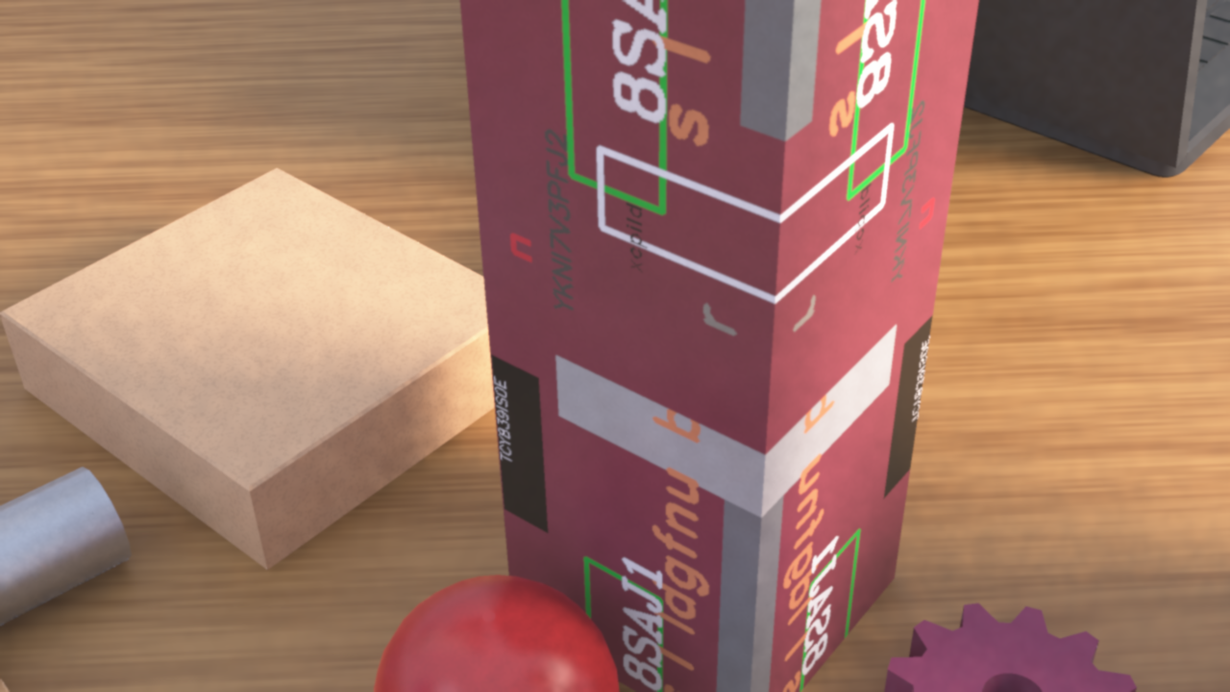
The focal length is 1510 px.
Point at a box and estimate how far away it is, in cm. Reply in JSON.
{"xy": [263, 358], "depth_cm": 41.6}
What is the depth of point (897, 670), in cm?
35.1
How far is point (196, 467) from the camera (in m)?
0.392
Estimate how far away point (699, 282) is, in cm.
27.4
